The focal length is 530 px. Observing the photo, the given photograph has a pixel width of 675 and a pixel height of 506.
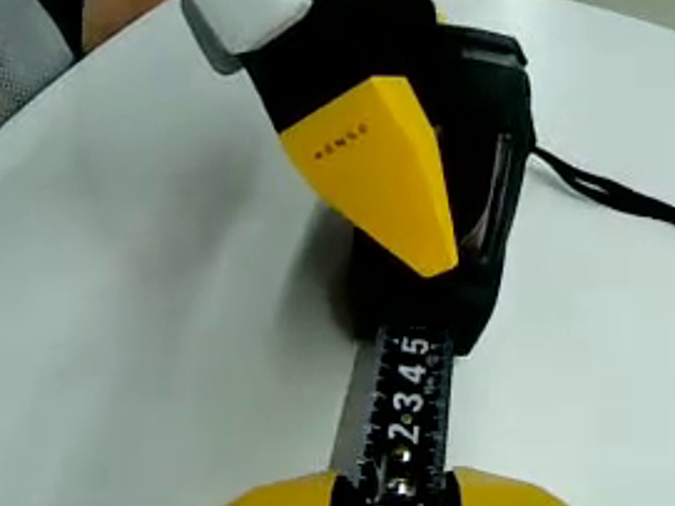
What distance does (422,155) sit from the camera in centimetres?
11.5

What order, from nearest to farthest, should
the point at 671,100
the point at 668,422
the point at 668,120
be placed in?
the point at 668,422
the point at 668,120
the point at 671,100

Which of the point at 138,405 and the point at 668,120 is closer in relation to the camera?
the point at 138,405

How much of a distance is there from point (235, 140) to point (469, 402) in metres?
0.16

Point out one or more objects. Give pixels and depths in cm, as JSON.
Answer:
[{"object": "blade", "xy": [399, 412], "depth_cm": 13.0}, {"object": "tape measure", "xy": [496, 173], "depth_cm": 12.7}]

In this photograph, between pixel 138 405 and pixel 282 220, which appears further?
pixel 282 220

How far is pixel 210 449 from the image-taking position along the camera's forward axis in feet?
0.46

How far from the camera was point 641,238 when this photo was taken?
207mm

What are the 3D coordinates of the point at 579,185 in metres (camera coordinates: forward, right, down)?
(0.226, 0.112, -0.031)

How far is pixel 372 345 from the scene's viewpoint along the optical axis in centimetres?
16.9

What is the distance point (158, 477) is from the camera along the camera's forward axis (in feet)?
0.44

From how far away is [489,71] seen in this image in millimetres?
125

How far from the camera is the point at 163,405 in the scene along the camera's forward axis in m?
0.15

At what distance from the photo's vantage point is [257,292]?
0.598 feet

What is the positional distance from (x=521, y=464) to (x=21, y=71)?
35.4 cm

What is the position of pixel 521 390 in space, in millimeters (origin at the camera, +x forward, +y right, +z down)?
(157, 58, 44)

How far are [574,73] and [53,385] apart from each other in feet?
1.15

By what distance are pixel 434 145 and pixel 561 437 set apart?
0.318 feet
